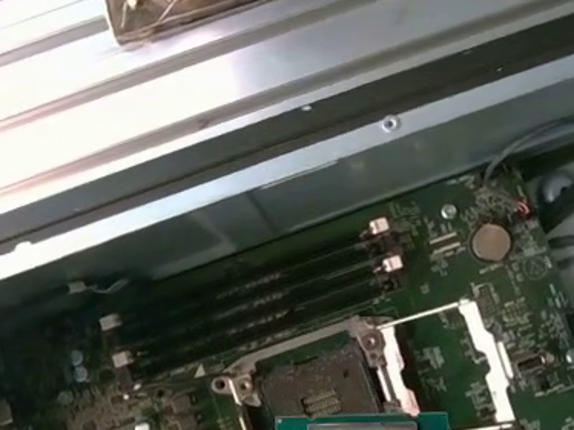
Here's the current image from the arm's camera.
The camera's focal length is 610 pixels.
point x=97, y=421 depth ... 32.2 centimetres.
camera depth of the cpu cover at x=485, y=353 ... 31.0 centimetres.
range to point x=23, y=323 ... 30.5 centimetres.
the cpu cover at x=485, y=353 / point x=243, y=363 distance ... 12.8 centimetres.
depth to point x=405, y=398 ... 29.9 centimetres.
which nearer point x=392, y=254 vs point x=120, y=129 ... Point x=392, y=254.
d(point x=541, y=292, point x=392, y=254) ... 8.3 centimetres.
